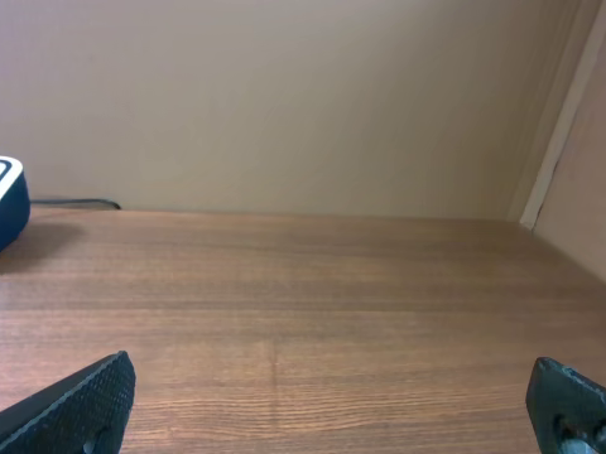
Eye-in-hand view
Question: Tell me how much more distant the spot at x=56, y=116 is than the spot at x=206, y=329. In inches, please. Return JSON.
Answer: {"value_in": 6.0}

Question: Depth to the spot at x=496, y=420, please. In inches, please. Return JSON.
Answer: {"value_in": 12.5}

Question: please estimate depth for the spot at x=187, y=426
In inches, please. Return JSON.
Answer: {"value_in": 11.5}

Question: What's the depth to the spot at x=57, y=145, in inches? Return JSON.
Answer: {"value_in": 21.8}

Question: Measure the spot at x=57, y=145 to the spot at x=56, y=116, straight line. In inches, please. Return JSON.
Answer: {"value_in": 1.5}

